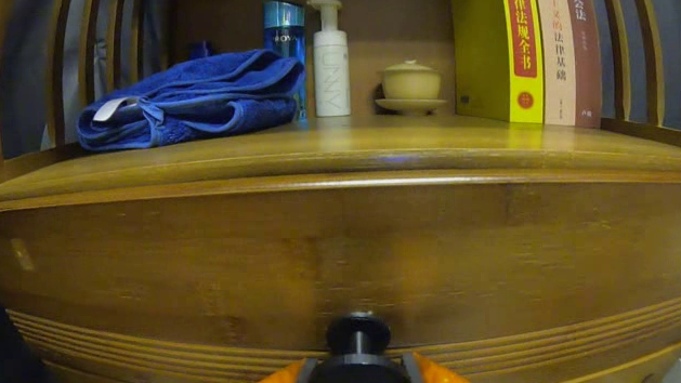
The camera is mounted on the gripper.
What's the 3D distance the saucer near (410, 106) to the white pump bottle near (330, 61)?
13.5 cm
Judge whether the spot at (162, 355) lies more than 30 cm away from the camera. Answer yes or no.
no
Which would the camera see as farther away: the spot at (455, 258) or the white pump bottle near (330, 61)?
the white pump bottle near (330, 61)
